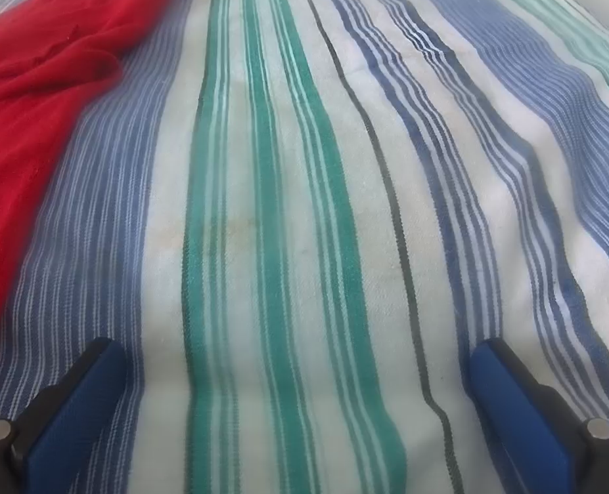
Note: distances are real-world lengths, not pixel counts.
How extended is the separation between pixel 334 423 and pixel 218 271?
1.89 inches

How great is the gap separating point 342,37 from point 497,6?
4.69 inches

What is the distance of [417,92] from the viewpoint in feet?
0.495

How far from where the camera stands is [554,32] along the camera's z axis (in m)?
0.187

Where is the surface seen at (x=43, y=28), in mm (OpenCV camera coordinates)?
(-184, -152, 210)

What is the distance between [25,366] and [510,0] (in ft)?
1.053

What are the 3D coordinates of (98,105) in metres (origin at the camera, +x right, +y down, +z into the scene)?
(-0.090, -0.061, 0.152)

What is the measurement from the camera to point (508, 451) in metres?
0.071

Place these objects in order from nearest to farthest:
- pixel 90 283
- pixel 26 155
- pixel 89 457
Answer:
pixel 89 457
pixel 90 283
pixel 26 155

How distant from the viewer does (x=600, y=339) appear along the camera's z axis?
0.088 meters

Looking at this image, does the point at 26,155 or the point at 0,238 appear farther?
the point at 26,155

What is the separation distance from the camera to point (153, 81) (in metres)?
0.166

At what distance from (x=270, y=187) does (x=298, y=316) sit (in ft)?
0.143

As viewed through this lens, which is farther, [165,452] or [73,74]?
[73,74]

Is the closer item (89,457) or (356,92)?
(89,457)

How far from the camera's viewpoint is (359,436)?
0.078 m

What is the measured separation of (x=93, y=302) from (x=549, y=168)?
0.508 feet

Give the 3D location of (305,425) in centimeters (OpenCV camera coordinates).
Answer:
(0.0, 3.8, 8.0)

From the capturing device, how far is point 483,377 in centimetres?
8.2

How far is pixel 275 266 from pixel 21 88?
0.165 m

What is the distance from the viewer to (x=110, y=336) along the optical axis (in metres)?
0.091

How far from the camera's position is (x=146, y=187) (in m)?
0.121

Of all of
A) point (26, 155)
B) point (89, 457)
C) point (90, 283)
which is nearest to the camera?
point (89, 457)
